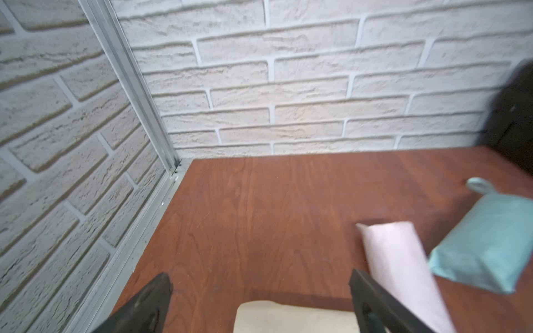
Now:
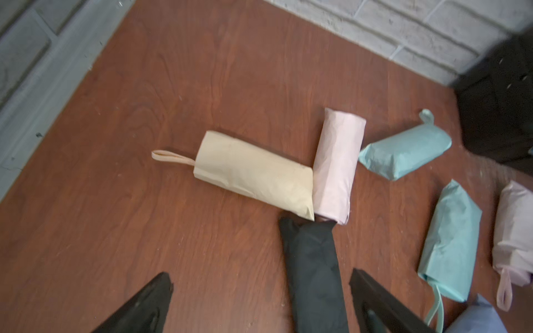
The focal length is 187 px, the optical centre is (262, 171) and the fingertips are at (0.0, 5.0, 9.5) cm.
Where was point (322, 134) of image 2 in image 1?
[368, 257]
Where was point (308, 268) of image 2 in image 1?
out of view
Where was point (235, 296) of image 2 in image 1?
out of view
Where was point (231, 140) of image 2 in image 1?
[266, 311]
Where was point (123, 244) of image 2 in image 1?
out of view
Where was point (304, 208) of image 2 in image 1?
out of view
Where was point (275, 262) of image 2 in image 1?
out of view
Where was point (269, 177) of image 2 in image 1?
out of view
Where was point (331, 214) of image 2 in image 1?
out of view
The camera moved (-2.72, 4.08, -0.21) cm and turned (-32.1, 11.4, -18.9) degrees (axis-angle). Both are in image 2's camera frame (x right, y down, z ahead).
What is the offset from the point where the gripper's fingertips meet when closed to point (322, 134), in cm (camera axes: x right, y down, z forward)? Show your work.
In image 1: (368, 257)
Lens distortion: small, but non-square pixels can throw off triangulation
Depth: about 31.0 cm
Right of the camera: about 9.9 cm
Down from the camera: about -5.8 cm
Offset = (right, down, depth) - fingertips = (9.9, -5.8, 31.0) - (0.0, 5.0, 9.5) = (9.9, -10.8, 21.5) cm
Between the fingers? no
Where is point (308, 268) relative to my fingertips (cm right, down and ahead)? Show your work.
In image 1: out of view, so can't triangulate
Depth: about 23.9 cm
Right of the camera: about 5.9 cm
Down from the camera: about 11.6 cm
Offset = (right, down, depth) - fingertips = (5.9, 11.6, 23.9) - (0.0, 5.0, 9.5) = (5.9, 6.6, 14.4) cm
Between the fingers? no
